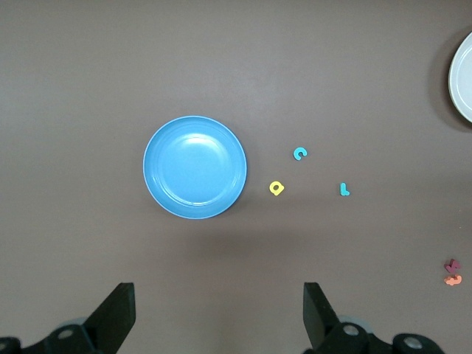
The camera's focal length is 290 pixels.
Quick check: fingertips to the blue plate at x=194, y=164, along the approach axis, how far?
Estimated 15.8 inches.

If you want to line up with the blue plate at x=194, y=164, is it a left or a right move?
Left, that's it.

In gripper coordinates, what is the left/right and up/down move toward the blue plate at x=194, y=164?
Move 3.0 inches to the left and 2.3 inches up.

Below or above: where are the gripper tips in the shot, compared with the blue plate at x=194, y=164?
In the shot, the gripper tips are below the blue plate at x=194, y=164.

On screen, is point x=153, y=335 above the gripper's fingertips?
No.

